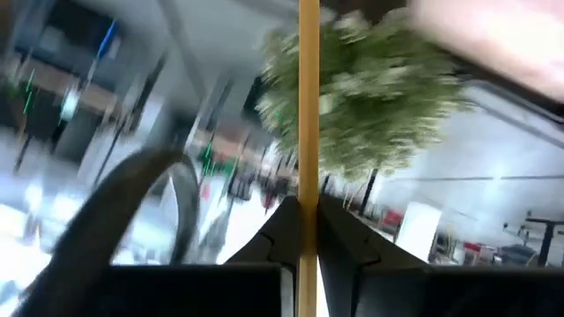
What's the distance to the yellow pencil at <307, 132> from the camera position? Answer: It's roughly 93 mm from the lens.
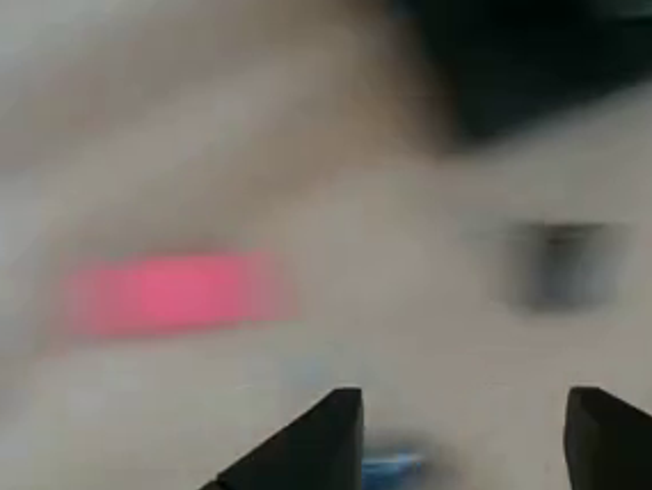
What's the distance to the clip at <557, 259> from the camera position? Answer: It's roughly 270 mm from the lens.
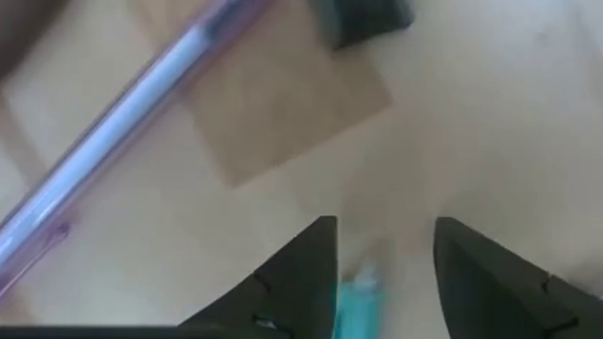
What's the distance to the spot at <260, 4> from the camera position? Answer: It's roughly 106 mm from the lens.
